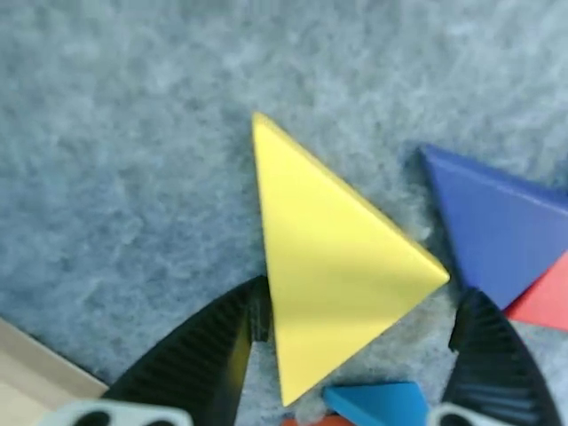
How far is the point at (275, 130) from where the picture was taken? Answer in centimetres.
9 cm
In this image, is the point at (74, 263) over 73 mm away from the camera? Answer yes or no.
yes
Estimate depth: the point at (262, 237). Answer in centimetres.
10 cm
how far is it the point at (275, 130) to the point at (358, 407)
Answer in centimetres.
10 cm
